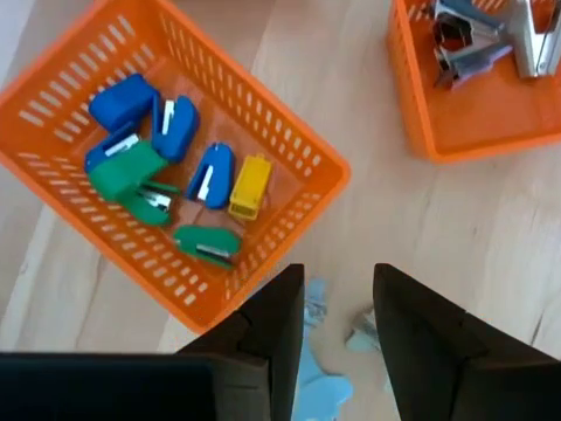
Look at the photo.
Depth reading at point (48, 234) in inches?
Roughly 9.6 in.

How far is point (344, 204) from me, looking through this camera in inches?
Roughly 9.9 in.

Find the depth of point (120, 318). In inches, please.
Roughly 9.5 in.

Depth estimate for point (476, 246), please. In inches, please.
Roughly 10.0 in.

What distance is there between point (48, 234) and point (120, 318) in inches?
Roughly 2.7 in.

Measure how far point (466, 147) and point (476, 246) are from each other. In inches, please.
Roughly 2.7 in.

